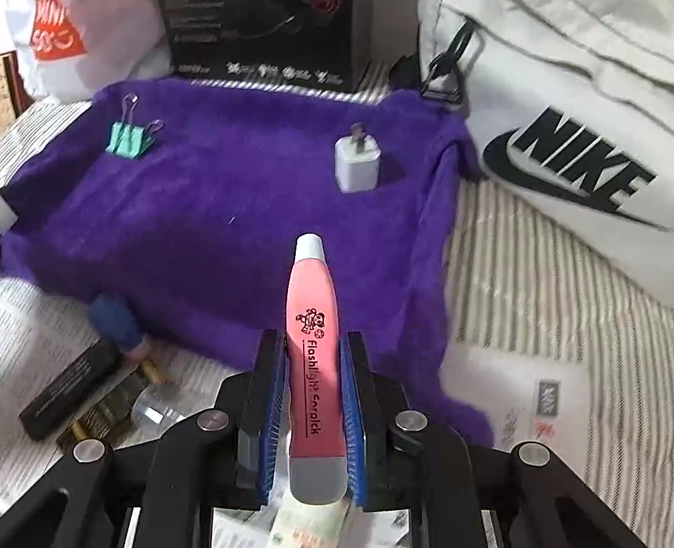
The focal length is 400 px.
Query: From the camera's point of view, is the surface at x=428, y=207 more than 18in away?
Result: no
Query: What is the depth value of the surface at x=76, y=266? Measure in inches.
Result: 7.9in
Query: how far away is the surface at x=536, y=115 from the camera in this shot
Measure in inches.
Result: 8.5in
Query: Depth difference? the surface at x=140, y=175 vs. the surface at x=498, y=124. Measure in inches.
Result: 2.0in
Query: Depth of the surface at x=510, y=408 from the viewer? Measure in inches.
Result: 7.4in
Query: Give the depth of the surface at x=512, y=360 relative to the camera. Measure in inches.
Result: 8.0in
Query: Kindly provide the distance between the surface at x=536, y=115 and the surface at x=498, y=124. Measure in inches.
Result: 1.2in
